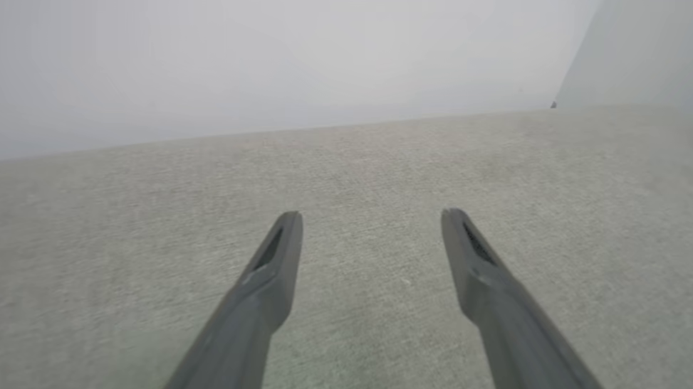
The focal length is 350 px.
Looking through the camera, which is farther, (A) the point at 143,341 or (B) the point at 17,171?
(B) the point at 17,171

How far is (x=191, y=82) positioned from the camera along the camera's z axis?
1.344 ft

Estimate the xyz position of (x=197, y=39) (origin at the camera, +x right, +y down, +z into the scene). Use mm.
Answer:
(-164, -171, 382)

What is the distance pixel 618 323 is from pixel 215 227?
21.9 cm

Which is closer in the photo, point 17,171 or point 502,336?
point 502,336

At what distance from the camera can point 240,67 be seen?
41.6 centimetres

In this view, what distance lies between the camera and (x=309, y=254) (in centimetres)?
19.1

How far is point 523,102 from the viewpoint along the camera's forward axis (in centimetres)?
62.9

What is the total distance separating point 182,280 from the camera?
0.178 metres

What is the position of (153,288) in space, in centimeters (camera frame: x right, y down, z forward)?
(-9.1, 4.4, 17.4)

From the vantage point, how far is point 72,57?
0.354 meters

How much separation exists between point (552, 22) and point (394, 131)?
439mm

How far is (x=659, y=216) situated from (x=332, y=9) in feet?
1.262

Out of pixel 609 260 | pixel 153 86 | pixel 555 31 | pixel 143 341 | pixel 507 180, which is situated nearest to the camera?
pixel 143 341

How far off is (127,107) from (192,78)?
0.078 m

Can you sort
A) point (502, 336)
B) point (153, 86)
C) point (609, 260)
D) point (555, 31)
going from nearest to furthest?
point (502, 336)
point (609, 260)
point (153, 86)
point (555, 31)

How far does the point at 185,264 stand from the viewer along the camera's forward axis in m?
0.186

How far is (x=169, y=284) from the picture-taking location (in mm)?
176

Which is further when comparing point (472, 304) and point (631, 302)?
point (631, 302)

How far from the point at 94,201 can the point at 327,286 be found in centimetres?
15.6

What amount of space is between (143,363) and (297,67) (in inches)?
14.63

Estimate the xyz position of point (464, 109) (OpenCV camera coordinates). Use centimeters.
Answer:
(20.4, -14.7, 58.5)

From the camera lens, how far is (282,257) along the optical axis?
0.088 meters
